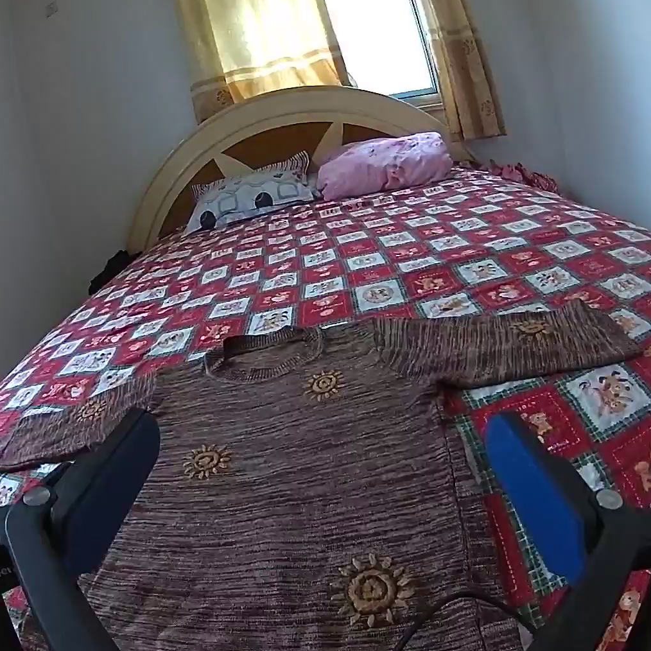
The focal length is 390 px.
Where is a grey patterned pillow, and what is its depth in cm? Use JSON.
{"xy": [233, 199], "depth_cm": 168.5}
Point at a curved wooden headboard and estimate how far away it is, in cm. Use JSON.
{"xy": [265, 130], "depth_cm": 182.7}
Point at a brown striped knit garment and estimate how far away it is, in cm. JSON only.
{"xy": [308, 503], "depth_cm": 29.6}
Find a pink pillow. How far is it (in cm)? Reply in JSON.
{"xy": [379, 164], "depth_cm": 152.2}
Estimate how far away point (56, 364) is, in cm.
72.0
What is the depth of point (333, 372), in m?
0.472
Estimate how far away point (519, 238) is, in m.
0.725
